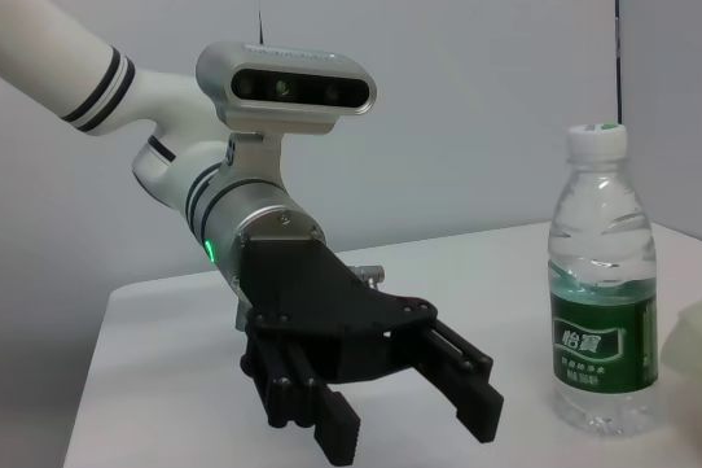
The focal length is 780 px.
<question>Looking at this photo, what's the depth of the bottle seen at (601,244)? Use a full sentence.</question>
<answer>The camera sees the bottle seen at (601,244) at a depth of 44.2 centimeters.</answer>
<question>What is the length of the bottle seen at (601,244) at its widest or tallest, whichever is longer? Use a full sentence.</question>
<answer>End to end, the bottle seen at (601,244) spans about 18.1 centimeters.</answer>
